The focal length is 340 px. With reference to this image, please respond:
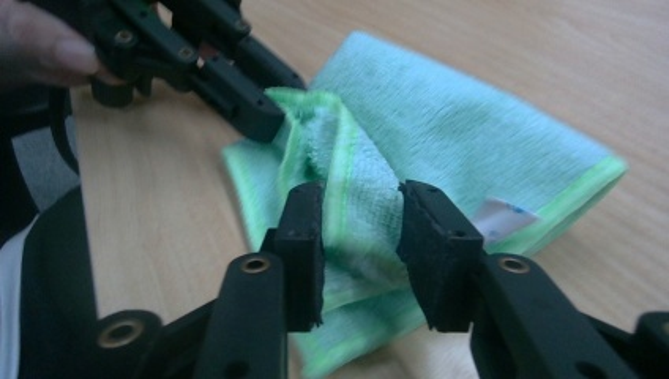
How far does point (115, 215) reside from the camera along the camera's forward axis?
0.566 feet

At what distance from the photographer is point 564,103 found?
0.188 m

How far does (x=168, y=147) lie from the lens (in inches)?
8.07

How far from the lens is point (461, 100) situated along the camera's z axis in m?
0.133

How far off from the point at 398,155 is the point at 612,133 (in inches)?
4.63

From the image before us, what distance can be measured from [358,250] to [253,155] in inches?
3.61

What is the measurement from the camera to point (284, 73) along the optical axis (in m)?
0.164

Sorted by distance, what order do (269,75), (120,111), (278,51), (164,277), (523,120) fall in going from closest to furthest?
1. (523,120)
2. (164,277)
3. (269,75)
4. (120,111)
5. (278,51)

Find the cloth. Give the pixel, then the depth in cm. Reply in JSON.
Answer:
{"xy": [472, 135], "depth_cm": 13.0}

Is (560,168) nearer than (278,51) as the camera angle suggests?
Yes

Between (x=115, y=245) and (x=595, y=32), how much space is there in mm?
321

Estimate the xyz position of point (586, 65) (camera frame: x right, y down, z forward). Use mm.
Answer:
(156, -77, 209)

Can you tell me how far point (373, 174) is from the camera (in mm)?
105

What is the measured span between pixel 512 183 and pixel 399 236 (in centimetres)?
5.0

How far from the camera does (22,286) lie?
208 mm

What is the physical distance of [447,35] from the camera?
25.5 cm

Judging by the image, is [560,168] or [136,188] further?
[136,188]

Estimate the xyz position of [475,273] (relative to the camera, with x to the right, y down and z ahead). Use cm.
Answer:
(3.0, 1.8, 7.2)
